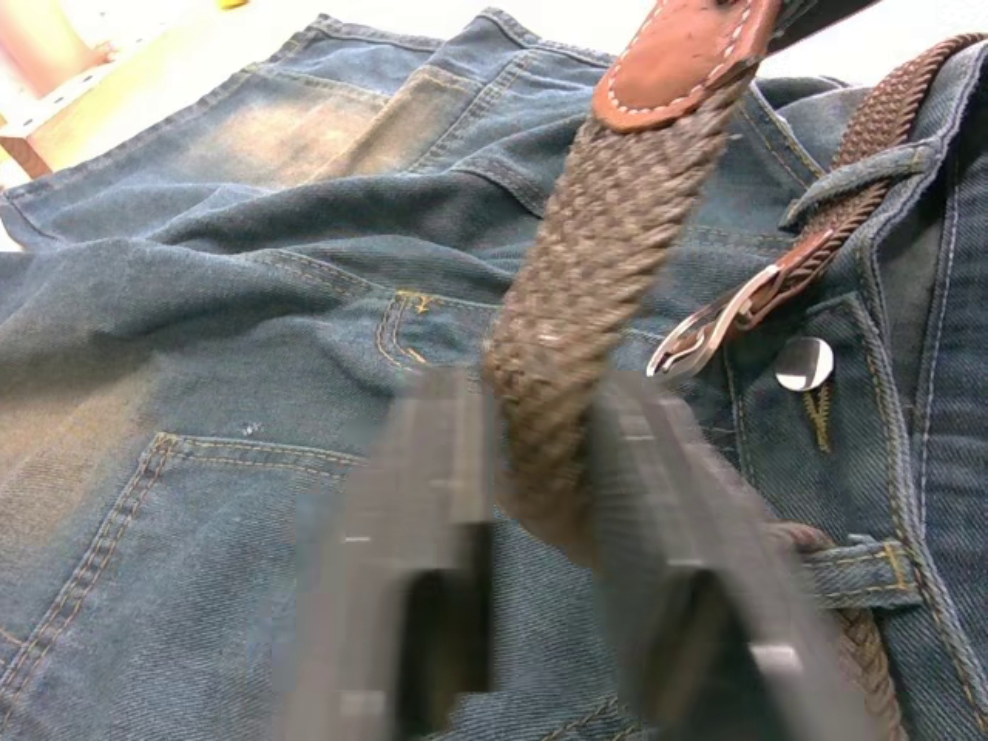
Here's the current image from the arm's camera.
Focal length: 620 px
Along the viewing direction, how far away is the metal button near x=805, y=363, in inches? around 6.9 in
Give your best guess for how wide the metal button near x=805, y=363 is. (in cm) around 1.6 cm
